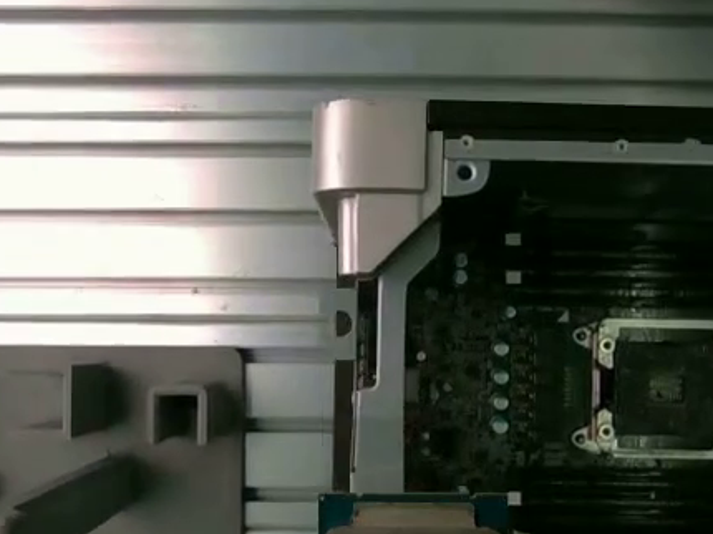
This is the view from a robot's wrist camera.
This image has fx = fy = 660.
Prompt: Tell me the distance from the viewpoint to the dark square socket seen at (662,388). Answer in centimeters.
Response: Close to 35 cm.

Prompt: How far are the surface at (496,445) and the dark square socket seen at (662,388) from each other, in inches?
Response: It's about 4 in.

